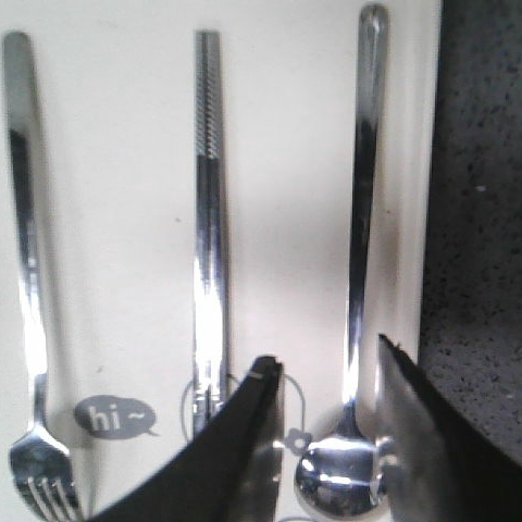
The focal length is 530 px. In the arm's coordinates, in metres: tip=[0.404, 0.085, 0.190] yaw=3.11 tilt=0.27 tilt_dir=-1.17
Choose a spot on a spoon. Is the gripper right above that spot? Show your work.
Spoon: pixel (337, 484)
Going straight down, the gripper lands at: (359, 313)
Gap right in the image ≈ -0.009 m
Gap up in the image ≈ -0.066 m
Image right, in the arm's axes = (cos(yaw), sin(yaw)) = (cos(3.11), sin(3.11)) = (-1.000, 0.032)
Image up, in the arm's axes = (-sin(yaw), cos(yaw)) = (-0.032, -1.000)
Move = gap right · image right + gap up · image up = -0.009 · (-1.000, 0.032) + (-0.066) · (-0.032, -1.000) = (0.011, 0.066) m
Target = tip + move = (0.404, 0.085) + (0.011, 0.066) = (0.415, 0.151) m
Distance to move = √(0.011² + 0.066²) = 0.067 m
Lined up (within 0.02 m)? 0.067 ≥ 0.02, so no
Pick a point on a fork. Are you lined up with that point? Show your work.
Fork: pixel (39, 459)
Going straight down, the gripper lands at: (359, 313)
Gap right in the image ≈ -0.114 m
Gap up in the image ≈ -0.050 m
Image right, in the arm's axes = (cos(yaw), sin(yaw)) = (cos(3.11), sin(3.11)) = (-1.000, 0.032)
Image up, in the arm's axes = (-sin(yaw), cos(yaw)) = (-0.032, -1.000)
Move = gap right · image right + gap up · image up = -0.114 · (-1.000, 0.032) + (-0.050) · (-0.032, -1.000) = (0.116, 0.046) m
Target = tip + move = (0.404, 0.085) + (0.116, 0.046) = (0.520, 0.131) m
Distance to move = √(0.116² + 0.046²) = 0.125 m
Lined up (within 0.02 m)? 0.125 ≥ 0.02, so no
